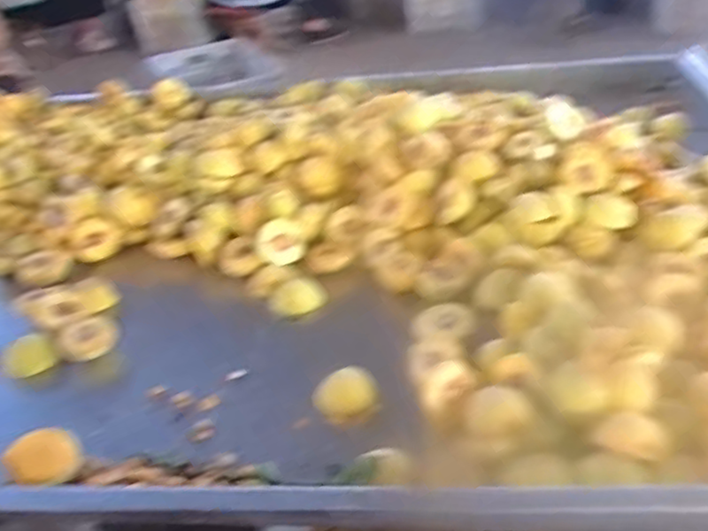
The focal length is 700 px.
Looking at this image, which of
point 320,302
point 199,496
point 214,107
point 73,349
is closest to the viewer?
point 199,496

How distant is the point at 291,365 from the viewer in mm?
792

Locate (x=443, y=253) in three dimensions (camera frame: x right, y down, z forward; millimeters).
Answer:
(115, -15, 901)

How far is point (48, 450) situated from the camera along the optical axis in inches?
26.01

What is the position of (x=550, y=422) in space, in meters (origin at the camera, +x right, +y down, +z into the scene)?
(0.183, 0.146, 0.651)

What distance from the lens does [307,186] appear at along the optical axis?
106.4 cm

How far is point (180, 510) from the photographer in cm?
59.0

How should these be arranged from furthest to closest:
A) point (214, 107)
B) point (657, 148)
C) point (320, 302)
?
point (214, 107) > point (657, 148) > point (320, 302)

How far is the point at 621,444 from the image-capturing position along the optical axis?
2.037ft

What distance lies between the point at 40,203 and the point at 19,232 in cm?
5.8

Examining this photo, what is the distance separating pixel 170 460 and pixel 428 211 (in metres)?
0.468

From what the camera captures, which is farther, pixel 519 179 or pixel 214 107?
pixel 214 107

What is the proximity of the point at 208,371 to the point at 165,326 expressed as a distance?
5.53 inches

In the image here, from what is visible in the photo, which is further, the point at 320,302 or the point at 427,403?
the point at 320,302

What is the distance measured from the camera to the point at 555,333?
715 millimetres

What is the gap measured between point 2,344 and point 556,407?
0.643m

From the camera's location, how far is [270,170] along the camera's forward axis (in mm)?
1070

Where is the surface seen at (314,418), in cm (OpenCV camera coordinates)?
(-4.0, 15.5, 72.0)

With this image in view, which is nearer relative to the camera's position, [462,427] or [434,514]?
[434,514]

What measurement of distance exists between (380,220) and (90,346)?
15.70 inches

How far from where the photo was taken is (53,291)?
0.895 m

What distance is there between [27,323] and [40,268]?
0.121m

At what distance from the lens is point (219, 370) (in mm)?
794
